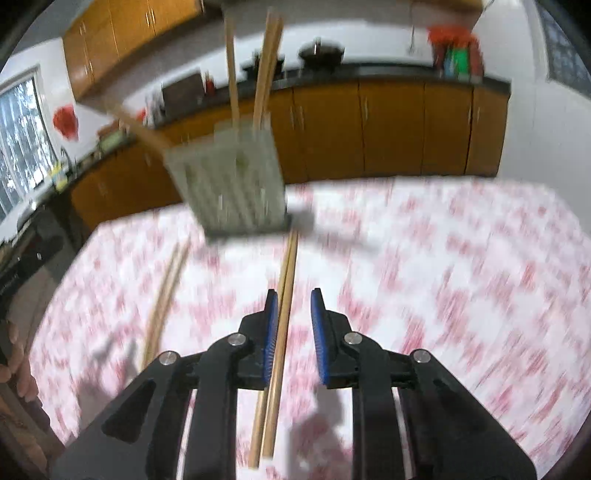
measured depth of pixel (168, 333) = 8.6 in
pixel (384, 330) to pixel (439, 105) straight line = 58.3 in
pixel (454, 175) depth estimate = 51.7 in
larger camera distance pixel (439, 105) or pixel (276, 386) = pixel (439, 105)
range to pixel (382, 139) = 48.9 in
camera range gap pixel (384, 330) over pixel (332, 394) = 1.3 in
